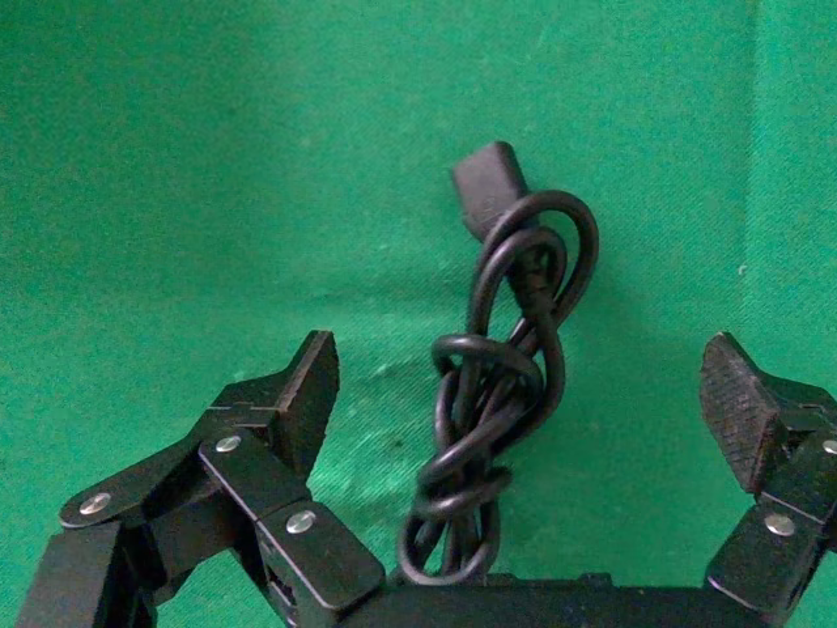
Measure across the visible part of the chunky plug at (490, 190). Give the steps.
True size: about 2.3 cm
Endpoints: (460, 203), (523, 177)
Size in the image = sqrt((523 - 460)^2 + (203 - 177)^2) = 68 px
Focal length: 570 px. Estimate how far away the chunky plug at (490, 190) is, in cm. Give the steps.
Depth = focal length * true size / size in the image = 570 * 2.3 / 68 = 19.3 cm
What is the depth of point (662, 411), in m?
0.220
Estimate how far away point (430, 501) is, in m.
0.189
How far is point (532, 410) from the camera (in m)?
0.194
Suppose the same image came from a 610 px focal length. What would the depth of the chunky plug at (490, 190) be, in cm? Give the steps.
Depth = focal length * true size / size in the image = 610 * 2.3 / 68 = 20.6 cm
